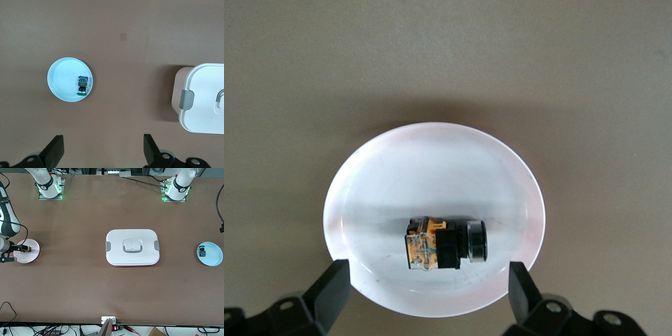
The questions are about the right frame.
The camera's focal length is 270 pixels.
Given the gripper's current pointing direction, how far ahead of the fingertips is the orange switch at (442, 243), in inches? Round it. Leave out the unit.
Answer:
2
